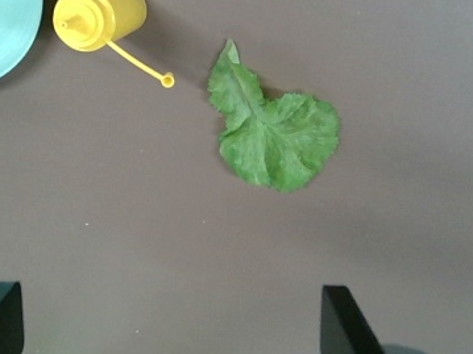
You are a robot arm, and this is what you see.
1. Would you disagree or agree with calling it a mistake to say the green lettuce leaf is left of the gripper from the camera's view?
agree
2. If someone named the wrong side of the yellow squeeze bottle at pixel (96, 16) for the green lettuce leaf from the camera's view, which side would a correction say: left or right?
right
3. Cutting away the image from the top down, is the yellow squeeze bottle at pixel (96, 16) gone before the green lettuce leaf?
yes
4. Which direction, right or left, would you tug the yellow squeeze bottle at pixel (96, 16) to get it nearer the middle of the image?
right
